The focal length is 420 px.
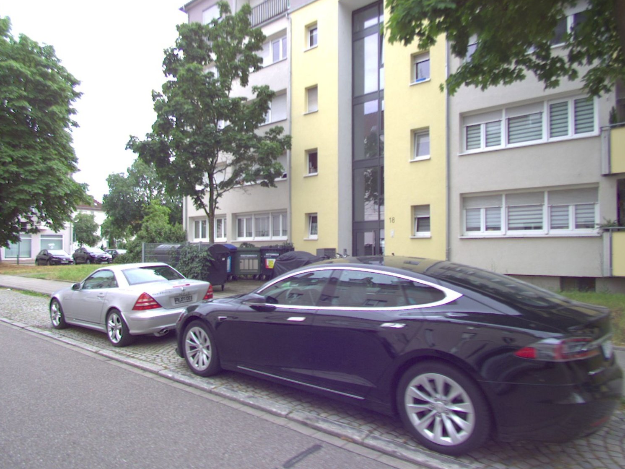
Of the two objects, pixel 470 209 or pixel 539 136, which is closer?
pixel 539 136

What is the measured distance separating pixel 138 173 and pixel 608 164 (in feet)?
175

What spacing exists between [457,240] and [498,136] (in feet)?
11.7

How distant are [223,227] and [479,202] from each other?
12.9 metres

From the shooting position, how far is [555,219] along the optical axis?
44.3 ft

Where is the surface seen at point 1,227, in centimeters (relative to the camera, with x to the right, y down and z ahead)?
(-2061, -44, 2589)

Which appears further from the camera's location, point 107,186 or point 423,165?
point 107,186

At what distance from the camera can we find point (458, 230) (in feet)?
48.7

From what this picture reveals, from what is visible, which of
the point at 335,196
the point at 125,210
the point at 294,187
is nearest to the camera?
the point at 335,196

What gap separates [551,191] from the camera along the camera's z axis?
1352 centimetres

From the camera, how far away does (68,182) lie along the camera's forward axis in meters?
25.9

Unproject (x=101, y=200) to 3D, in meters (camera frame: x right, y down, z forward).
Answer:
(-28.62, -4.50, 54.42)

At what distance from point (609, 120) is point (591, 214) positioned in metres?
2.58

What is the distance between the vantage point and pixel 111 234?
62.2 meters

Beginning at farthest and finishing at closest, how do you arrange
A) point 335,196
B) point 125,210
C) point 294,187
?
1. point 125,210
2. point 294,187
3. point 335,196

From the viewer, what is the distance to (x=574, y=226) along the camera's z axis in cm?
1318

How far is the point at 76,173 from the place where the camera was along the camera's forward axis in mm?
31190

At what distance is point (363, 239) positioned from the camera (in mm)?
19412

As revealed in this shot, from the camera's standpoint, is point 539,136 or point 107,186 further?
point 107,186

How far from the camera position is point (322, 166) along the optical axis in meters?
18.2

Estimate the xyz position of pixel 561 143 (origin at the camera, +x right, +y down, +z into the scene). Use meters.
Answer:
(7.30, -2.61, 13.15)

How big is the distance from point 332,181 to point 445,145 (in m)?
4.73

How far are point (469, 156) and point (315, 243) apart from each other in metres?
6.95
